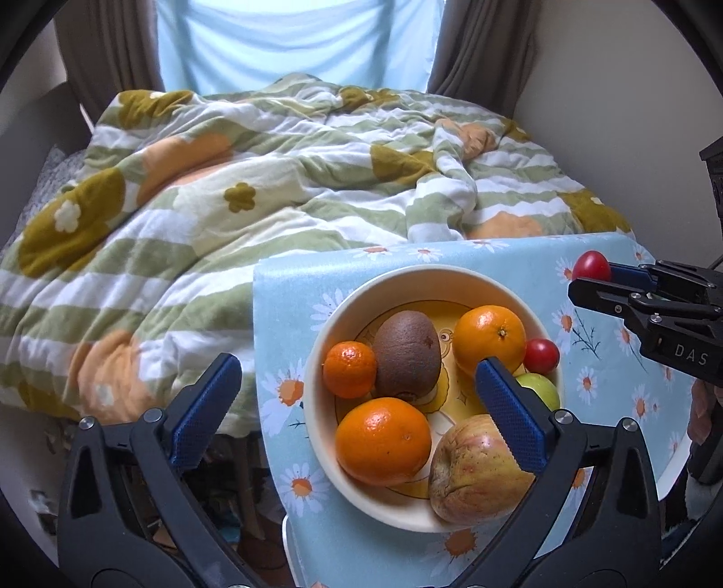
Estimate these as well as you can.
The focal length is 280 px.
(1) Is it the case that the daisy cloth at column 289, row 290 is closer to the camera than the red apple at column 475, row 471? Return JSON.
Solution: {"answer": false}
(2) depth check: pixel column 163, row 397 beyond the bowl at column 316, row 407? Return JSON.
Solution: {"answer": true}
(3) depth of pixel column 444, row 78
In inches, please. Return JSON.
Solution: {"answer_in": 41.8}
(4) Is pixel column 199, row 213 nearer than 26 in to the camera or not? Return JSON.
Solution: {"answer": true}
